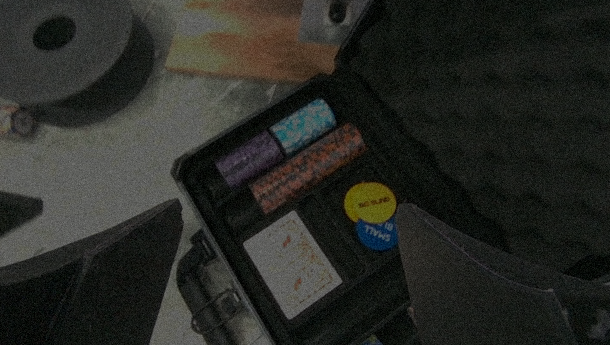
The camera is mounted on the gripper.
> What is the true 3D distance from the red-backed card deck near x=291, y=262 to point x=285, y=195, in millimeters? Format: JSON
{"value_mm": 70}
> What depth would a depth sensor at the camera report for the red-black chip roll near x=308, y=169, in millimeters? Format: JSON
{"value_mm": 397}
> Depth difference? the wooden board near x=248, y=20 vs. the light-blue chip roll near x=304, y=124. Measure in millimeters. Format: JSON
{"value_mm": 90}
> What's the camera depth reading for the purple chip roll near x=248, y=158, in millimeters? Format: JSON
{"value_mm": 403}
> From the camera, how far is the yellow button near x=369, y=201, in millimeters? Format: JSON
{"value_mm": 409}
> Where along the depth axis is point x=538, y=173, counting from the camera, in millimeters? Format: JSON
{"value_mm": 315}
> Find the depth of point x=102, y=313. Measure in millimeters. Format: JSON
{"value_mm": 92}
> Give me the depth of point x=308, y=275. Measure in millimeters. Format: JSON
{"value_mm": 379}
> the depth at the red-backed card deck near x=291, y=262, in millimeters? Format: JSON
{"value_mm": 384}
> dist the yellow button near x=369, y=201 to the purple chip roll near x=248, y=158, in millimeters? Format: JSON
{"value_mm": 141}
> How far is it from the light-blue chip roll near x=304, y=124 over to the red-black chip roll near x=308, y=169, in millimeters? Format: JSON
{"value_mm": 54}
